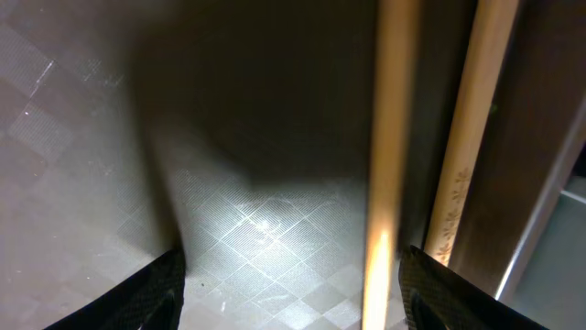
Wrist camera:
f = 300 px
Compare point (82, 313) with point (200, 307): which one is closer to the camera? When point (82, 313) and point (200, 307) are compared by distance to the camera, the closer is point (82, 313).
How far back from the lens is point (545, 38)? The estimated depth of point (545, 38) from the camera is 69 millimetres.
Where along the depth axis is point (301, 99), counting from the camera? The distance from the camera to point (301, 99) is 76 millimetres.
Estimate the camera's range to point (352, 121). The scene depth at point (352, 121) is 79 millimetres.
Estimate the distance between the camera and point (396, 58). The z-distance from the camera to point (396, 58) is 73 millimetres.
